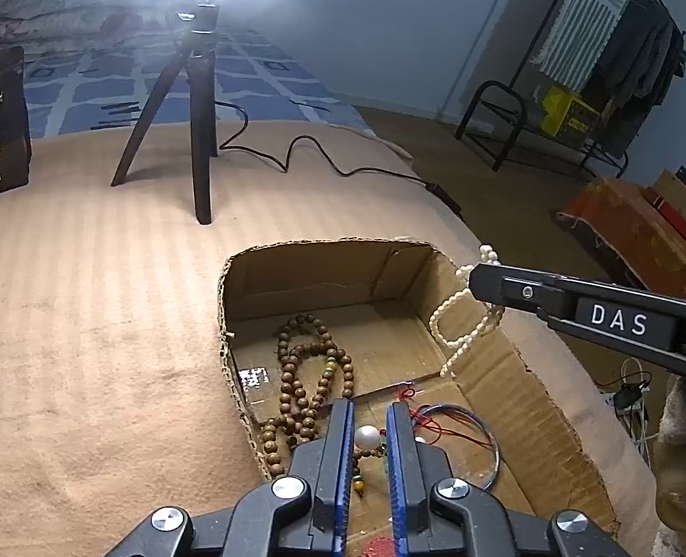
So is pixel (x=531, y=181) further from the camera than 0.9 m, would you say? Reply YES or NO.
YES
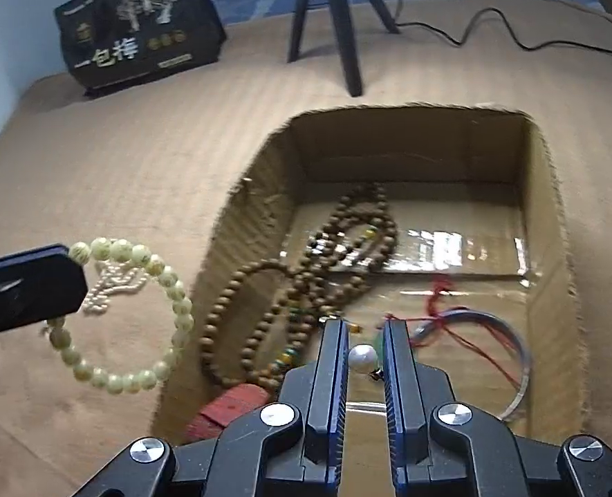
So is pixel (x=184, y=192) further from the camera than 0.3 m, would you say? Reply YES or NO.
YES
